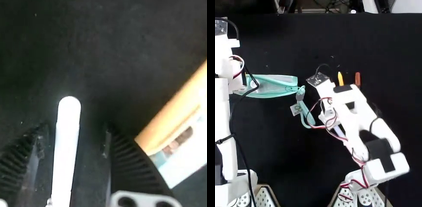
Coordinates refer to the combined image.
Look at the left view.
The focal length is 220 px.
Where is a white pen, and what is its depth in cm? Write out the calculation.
Position in the image: (66, 133)
Opposite edges: (53, 157), (75, 160)
Size in the image = √((75 − 53)² + (160 − 157)²) = 22 px
Actual size ≈ 1.3 cm
Depth = focal length × actual size ÷ size in the image = 220 × 1.3 ÷ 22 = 13.0 cm
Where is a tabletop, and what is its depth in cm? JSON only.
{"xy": [130, 35], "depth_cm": 10.0}
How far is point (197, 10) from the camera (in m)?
0.092
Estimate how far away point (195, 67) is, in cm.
10.6
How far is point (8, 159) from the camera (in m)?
0.102
